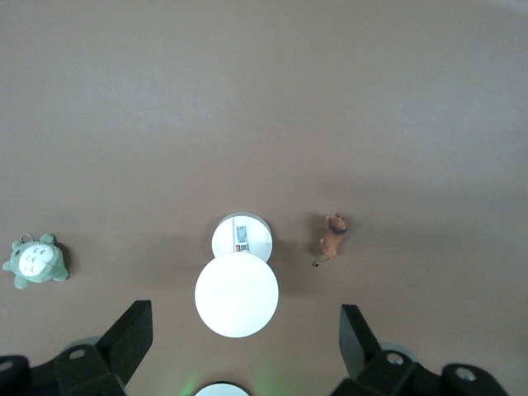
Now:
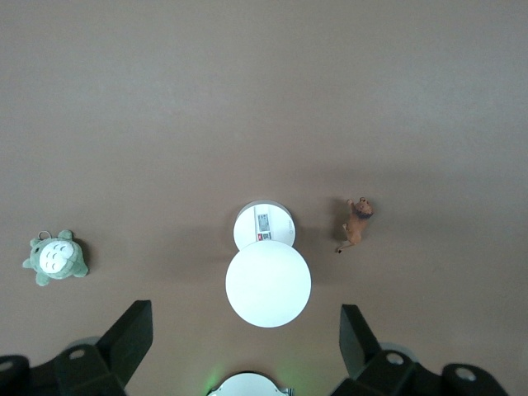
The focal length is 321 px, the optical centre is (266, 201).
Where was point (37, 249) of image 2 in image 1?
[18, 252]
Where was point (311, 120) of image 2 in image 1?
[291, 137]
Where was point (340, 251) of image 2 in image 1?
[316, 265]
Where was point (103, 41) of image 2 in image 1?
[93, 54]
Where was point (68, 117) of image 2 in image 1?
[55, 124]
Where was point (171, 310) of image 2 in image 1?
hidden
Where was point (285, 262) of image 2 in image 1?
[254, 274]
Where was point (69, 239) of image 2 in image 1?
[51, 243]
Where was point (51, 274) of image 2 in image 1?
[30, 277]
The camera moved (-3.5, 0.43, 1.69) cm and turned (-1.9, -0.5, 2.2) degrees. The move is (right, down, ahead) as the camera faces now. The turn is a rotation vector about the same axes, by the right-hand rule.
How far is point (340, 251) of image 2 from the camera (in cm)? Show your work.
Same point in image 1: (316, 265)
Lens distortion: small
Without the rotation = (316, 265) rotated by (1.9, 0.5, -2.2) degrees = (321, 252)
Disparity in x = 321 - 340 = -19 px
Pixels from centre = 321 - 266 = 55 px
Depth = (focal length * move right - pixels from centre * move ahead) / disparity = (321 * (-3.5) - 55 * 1.69) / (-19) = (-1123.5 - 92.95) / (-19) = -1216.45 / (-19) = 64.0 cm
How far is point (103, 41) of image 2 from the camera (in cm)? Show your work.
Same point in image 1: (93, 54)
Lens distortion: small
Without the rotation = (93, 54) rotated by (1.9, 0.5, -2.2) degrees = (88, 48)
Disparity in x = 88 - 103 = -15 px
Pixels from centre = 88 - 266 = -178 px
Depth = (focal length * move right - pixels from centre * move ahead) / disparity = (321 * (-3.5) - (-178) * 1.69) / (-15) = (-1123.5 - (-300.82)) / (-15) = -822.68 / (-15) = 54.8 cm
